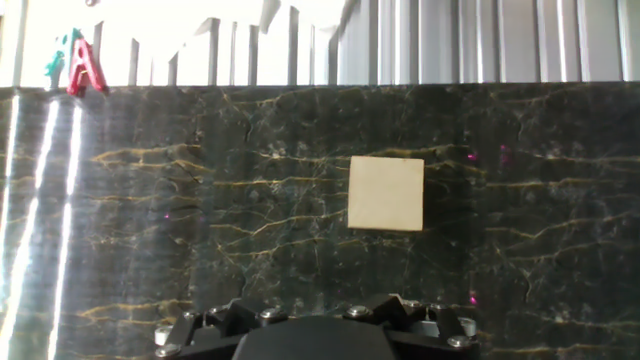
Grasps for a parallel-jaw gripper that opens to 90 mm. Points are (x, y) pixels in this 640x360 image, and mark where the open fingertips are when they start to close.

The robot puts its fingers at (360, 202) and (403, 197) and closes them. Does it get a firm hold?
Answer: No

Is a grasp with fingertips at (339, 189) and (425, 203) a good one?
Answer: Yes

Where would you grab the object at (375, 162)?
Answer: [[336, 194], [428, 199]]

